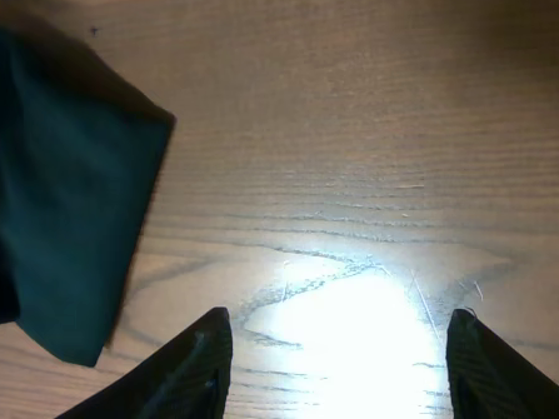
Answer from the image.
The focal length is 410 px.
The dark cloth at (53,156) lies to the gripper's left.
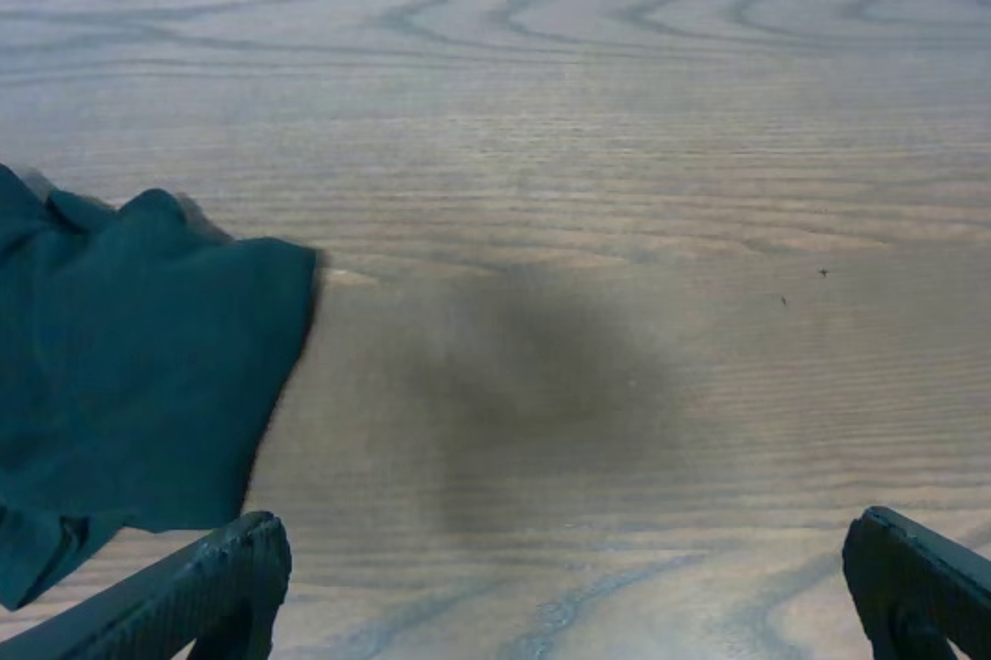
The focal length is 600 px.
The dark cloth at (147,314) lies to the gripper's left.
